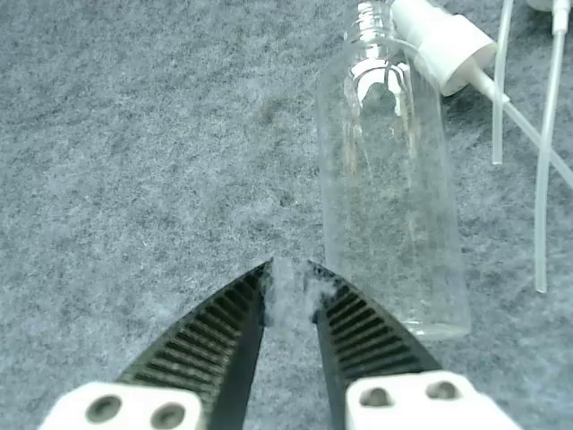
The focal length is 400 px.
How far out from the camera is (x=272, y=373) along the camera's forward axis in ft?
0.49

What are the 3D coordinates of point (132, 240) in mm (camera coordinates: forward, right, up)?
(175, -66, -10)

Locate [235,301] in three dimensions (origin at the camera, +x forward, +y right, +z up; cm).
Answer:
(11.5, -1.5, -2.4)

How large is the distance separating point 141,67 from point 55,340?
0.13 m

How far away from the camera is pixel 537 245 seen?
138 millimetres

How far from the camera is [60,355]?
173 mm

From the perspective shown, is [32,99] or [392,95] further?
[32,99]

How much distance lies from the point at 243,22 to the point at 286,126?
0.180ft

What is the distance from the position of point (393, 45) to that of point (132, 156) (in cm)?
12.0

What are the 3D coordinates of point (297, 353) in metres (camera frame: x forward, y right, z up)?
(0.150, 0.004, -0.051)

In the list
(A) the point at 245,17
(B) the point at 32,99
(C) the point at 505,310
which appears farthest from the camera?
(B) the point at 32,99

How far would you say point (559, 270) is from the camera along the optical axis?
13.5cm

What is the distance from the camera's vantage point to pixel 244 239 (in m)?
0.16

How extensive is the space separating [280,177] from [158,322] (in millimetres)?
77

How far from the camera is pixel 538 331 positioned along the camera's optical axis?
13.3cm

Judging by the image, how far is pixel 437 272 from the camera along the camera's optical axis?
0.14 m

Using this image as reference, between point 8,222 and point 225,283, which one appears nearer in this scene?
point 225,283

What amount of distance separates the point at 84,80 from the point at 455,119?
0.561 ft

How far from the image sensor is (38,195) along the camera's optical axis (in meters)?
0.19

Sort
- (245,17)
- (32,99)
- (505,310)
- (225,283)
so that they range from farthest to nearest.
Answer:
(32,99) → (245,17) → (225,283) → (505,310)

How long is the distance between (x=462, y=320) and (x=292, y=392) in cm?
6.5

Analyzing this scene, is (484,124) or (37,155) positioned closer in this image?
(484,124)

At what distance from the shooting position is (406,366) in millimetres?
88
